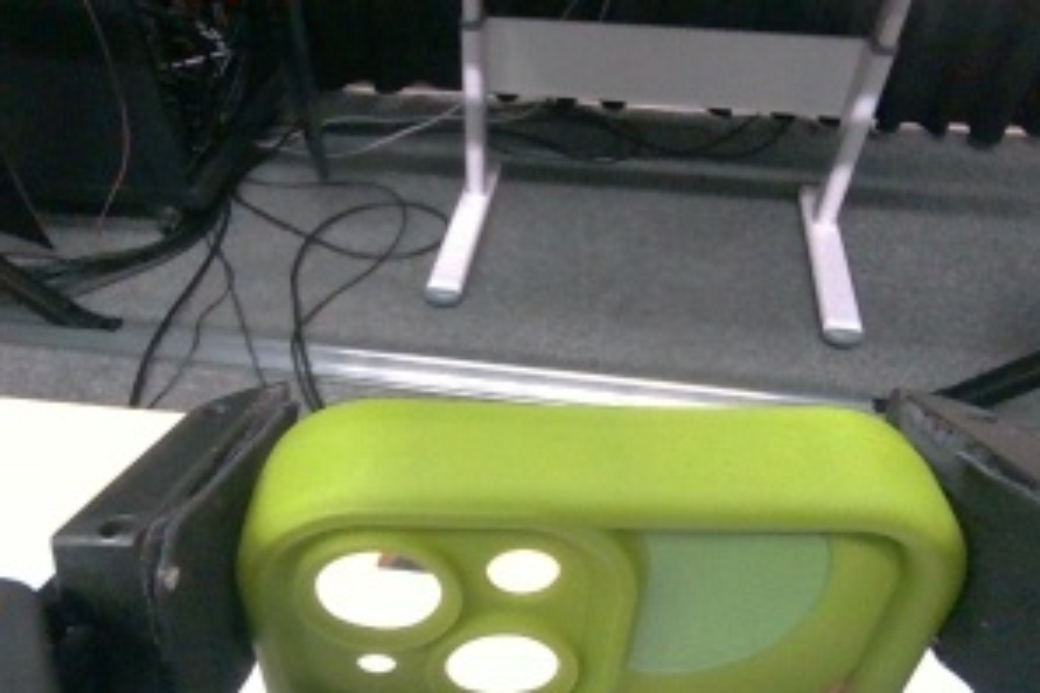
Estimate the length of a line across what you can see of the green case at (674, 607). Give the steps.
Real size ≈ 7.1 cm
Edge pixels: (246, 607), (947, 607)
Size in pixels = 947 - 246 = 701 px
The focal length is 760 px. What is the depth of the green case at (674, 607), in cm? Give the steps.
Depth = focal length * real size / size in pixels = 760 * 7.1 / 701 = 7.7 cm
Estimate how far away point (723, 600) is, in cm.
7.9
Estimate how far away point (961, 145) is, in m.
1.952
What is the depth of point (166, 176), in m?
1.503
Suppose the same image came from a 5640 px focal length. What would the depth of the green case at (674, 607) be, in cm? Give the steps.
Depth = focal length * real size / size in pixels = 5640 * 7.1 / 701 = 57.1 cm
